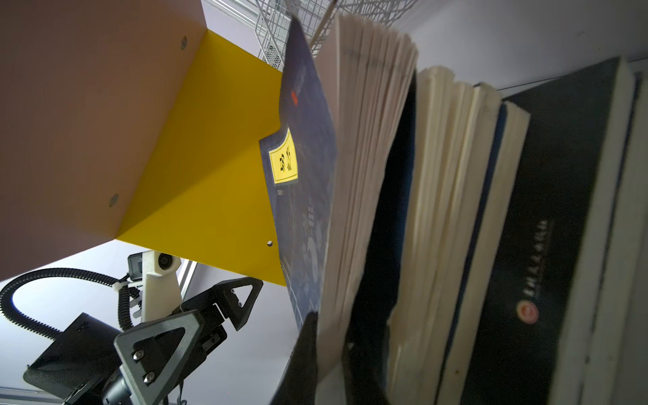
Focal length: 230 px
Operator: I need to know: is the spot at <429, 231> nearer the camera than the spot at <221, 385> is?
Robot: Yep
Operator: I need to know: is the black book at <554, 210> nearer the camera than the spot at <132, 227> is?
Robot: Yep
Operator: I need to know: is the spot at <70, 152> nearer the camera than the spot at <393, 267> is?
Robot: Nope
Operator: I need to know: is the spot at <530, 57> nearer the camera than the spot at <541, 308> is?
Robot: Nope
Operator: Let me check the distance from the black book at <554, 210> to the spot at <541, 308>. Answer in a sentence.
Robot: Measured point to point, the black book at <554, 210> and the spot at <541, 308> are 3.0 cm apart.
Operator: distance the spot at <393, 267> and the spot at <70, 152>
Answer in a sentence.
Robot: Measured point to point, the spot at <393, 267> and the spot at <70, 152> are 16.3 cm apart.
